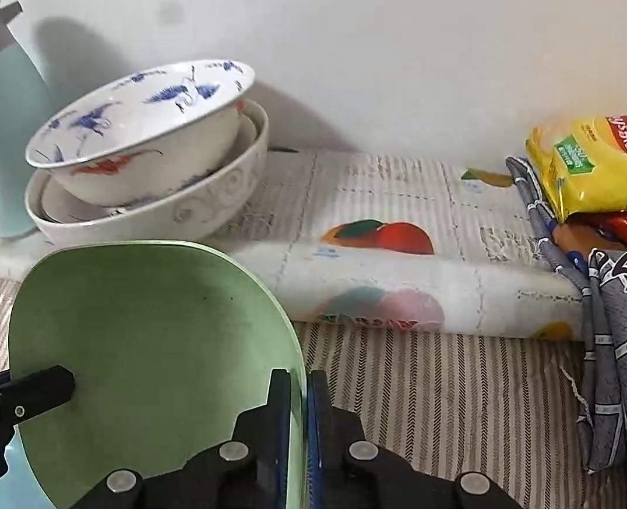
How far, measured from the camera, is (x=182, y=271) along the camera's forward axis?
0.439 ft

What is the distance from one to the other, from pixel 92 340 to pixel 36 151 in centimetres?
16.2

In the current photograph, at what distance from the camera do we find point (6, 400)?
96mm

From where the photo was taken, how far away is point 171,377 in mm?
143

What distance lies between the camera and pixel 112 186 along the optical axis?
0.19 meters

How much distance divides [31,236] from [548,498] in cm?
46.9

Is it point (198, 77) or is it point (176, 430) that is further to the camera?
point (198, 77)

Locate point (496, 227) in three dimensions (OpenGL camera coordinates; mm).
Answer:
(154, 26, -275)

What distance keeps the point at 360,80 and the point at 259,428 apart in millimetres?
297

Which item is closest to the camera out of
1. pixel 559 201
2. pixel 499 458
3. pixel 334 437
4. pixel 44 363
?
pixel 334 437

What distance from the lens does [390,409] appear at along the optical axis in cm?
18.6

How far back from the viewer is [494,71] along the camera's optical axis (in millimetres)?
264

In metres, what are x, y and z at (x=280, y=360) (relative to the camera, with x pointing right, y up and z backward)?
(-0.012, -0.039, -0.128)

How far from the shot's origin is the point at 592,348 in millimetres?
173

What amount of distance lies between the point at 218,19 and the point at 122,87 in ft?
0.35

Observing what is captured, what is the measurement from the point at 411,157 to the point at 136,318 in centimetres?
28.8

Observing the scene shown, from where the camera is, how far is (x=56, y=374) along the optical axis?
0.423 feet

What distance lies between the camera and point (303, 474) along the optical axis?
106 mm

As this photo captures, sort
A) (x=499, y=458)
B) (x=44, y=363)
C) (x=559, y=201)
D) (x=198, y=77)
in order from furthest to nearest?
(x=198, y=77)
(x=559, y=201)
(x=499, y=458)
(x=44, y=363)

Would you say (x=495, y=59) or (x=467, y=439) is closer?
(x=467, y=439)

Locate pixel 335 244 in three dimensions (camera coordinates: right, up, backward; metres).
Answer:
(0.016, 0.007, -0.260)

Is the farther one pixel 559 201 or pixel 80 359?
pixel 559 201

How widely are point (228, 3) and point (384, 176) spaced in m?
0.21
